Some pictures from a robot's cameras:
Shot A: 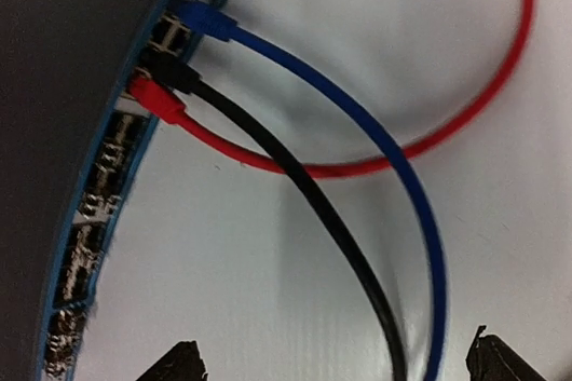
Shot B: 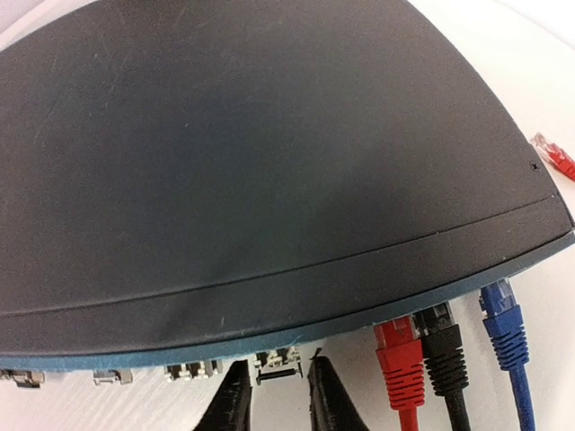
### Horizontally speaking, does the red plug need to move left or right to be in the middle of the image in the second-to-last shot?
right

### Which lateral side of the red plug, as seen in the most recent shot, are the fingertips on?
left

